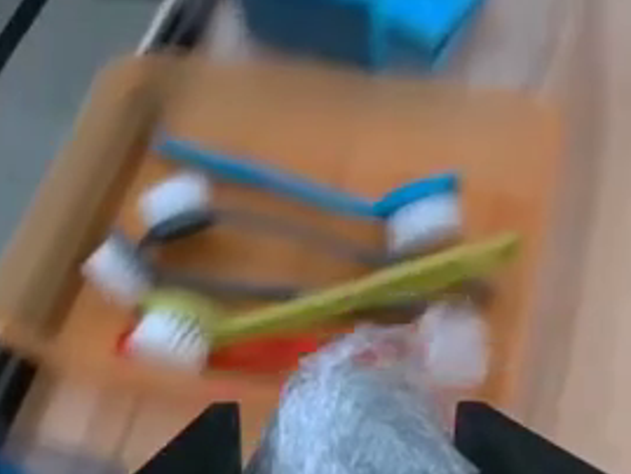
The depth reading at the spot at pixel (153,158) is 0.474 m.
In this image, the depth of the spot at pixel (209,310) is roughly 0.401 m.
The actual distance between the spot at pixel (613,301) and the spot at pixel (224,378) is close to 0.204 m.
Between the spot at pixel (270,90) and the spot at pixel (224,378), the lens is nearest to the spot at pixel (224,378).
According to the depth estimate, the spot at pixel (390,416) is 0.086 m from the camera.
